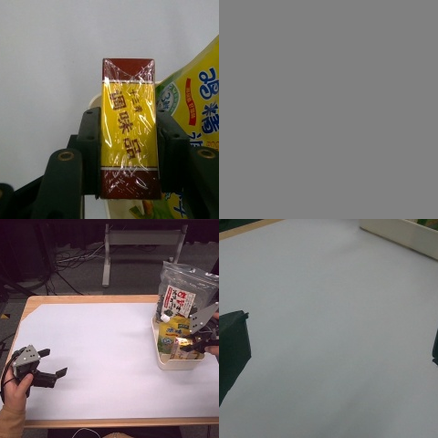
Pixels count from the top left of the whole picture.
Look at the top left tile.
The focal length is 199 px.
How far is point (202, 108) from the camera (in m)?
0.148
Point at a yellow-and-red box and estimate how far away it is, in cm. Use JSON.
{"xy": [129, 131], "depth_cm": 8.9}
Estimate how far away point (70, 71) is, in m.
0.272
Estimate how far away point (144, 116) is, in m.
0.091
